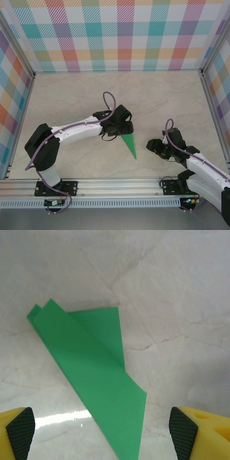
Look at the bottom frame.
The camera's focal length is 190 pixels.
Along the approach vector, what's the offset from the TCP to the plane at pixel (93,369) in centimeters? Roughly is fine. roughly 8 cm
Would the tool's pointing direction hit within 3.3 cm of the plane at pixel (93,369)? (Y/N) Y
